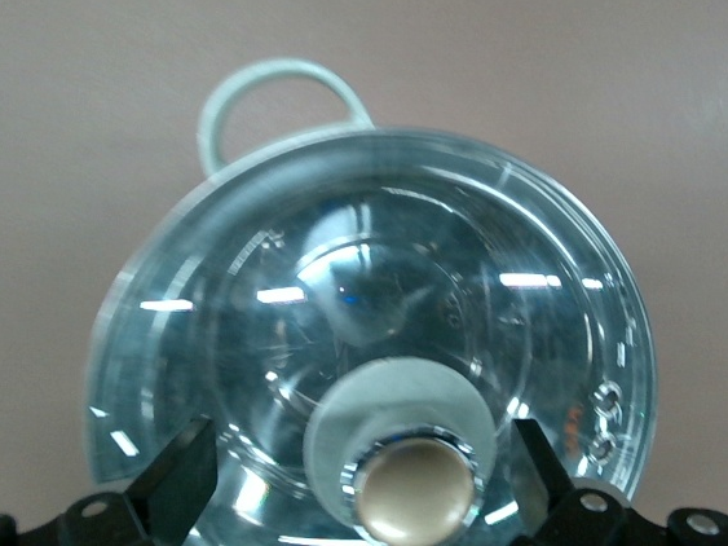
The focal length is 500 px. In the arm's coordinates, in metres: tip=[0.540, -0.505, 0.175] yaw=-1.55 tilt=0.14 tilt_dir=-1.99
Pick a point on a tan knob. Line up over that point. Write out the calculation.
Tan knob: at (415, 487)
Spot straight below the gripper: (364, 429)
Gap right in the picture ≈ 0.016 m
Gap up in the picture ≈ -0.015 m
Picture right, in the arm's axes = (cos(yaw), sin(yaw)) = (cos(-1.55), sin(-1.55)) = (0.021, -1.000)
Picture up, in the arm's axes = (-sin(yaw), cos(yaw)) = (1.000, 0.021)
Move = gap right * picture right + gap up * picture up = 0.016 * (0.021, -1.000) + (-0.015) * (1.000, 0.021) = (-0.015, -0.016) m
Goal = tip + move = (0.540, -0.505) + (-0.015, -0.016) = (0.525, -0.521) m
Distance to move = sqrt((-0.015)^2 + (-0.016)^2) = 0.022 m
Already lined up (within 0.02 m)? 0.022 >= 0.02, so no
